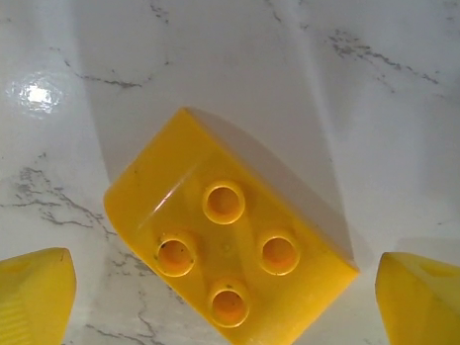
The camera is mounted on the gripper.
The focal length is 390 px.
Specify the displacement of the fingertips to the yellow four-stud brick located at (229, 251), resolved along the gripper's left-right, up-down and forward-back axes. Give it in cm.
0.1 to the right, 0.6 up, 0.0 forward
